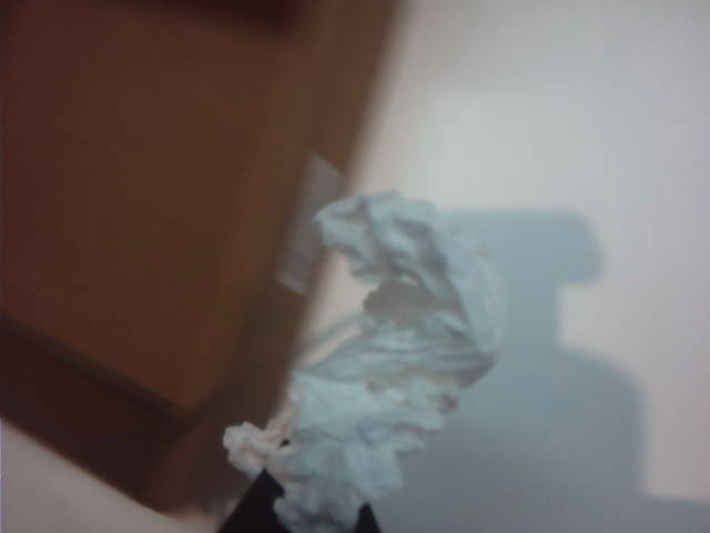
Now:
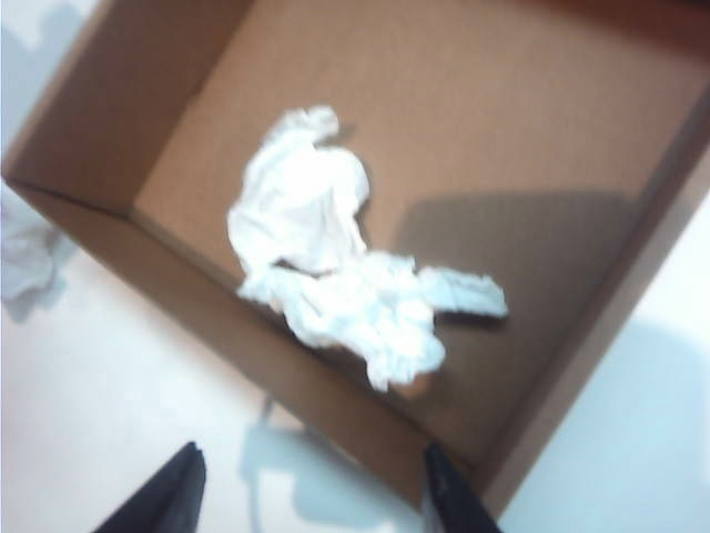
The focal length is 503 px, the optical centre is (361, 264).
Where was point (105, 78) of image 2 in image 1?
out of view
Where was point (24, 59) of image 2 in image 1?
out of view
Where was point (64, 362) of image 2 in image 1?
out of view
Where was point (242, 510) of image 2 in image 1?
out of view
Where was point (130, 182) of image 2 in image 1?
out of view
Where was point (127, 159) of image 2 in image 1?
out of view
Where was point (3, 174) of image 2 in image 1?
out of view
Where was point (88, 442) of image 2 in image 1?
out of view
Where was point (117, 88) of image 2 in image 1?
out of view
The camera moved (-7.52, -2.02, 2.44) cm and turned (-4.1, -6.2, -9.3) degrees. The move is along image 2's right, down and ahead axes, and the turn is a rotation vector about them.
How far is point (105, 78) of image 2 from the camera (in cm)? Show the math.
In image 1: out of view, so can't triangulate
Depth by eye ≈ 19.8 cm
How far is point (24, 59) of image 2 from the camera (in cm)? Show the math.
In image 1: out of view, so can't triangulate
Depth by eye ≈ 28.4 cm
